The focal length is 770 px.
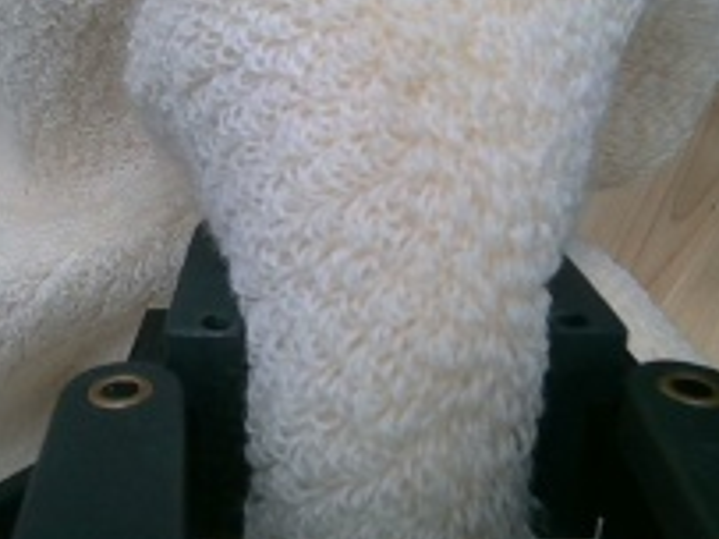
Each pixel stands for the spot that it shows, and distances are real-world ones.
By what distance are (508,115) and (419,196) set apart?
0.49 inches

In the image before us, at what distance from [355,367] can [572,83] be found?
1.45 inches

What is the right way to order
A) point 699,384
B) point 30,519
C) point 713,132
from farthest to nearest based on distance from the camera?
point 713,132 > point 699,384 > point 30,519

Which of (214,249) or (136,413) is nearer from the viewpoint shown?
(136,413)

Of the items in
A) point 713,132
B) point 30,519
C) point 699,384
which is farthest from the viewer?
point 713,132

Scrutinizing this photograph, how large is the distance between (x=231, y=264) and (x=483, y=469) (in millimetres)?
33

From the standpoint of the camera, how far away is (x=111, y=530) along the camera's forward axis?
5.5cm

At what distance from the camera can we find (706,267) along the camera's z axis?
353 millimetres

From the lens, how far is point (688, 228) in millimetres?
360

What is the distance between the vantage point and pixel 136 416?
0.223ft

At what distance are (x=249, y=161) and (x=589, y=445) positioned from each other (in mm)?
45

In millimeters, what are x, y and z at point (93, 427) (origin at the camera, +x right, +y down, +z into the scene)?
(-23, 14, 66)

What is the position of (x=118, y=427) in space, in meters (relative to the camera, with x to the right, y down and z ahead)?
(-0.021, 0.014, 0.066)

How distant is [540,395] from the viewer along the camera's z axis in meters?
0.079

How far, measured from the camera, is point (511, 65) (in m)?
0.079

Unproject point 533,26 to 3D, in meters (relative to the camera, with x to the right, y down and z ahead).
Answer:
(0.018, -0.025, 0.079)

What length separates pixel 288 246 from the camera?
0.258 ft

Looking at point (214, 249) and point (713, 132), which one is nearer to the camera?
point (214, 249)

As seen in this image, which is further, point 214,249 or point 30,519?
point 214,249

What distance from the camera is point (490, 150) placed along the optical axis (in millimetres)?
78

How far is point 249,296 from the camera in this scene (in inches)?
3.16

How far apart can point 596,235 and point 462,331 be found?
0.298 metres

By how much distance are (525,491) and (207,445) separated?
3.2 cm
